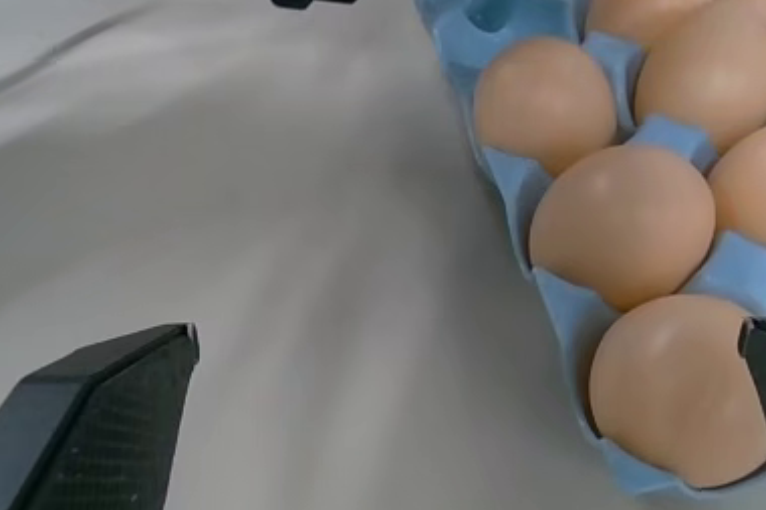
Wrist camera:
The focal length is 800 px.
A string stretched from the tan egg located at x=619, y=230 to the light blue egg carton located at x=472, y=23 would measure 11.7 centimeters.
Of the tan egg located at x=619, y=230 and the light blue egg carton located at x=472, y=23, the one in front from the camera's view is the tan egg.
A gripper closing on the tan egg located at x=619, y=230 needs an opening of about 4.3 centimeters.
